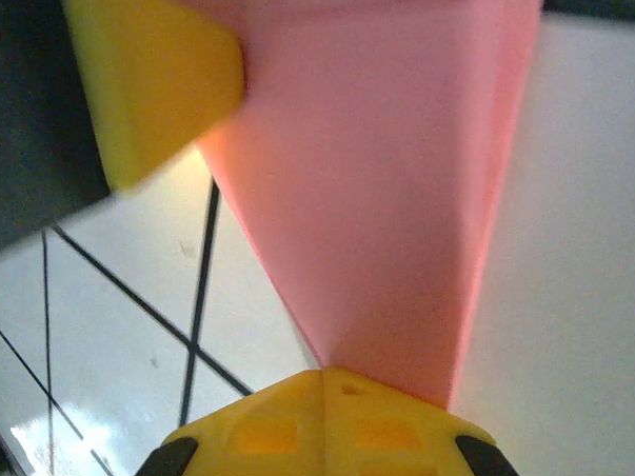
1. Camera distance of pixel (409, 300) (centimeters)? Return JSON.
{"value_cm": 7.6}
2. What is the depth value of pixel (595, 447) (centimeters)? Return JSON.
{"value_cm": 6.4}
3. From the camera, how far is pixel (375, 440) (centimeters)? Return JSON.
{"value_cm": 6.8}
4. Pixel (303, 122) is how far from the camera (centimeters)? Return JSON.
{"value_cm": 8.3}
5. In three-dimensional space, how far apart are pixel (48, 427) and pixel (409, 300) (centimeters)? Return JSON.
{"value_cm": 23.7}
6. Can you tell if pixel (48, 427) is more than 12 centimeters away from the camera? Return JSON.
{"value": true}
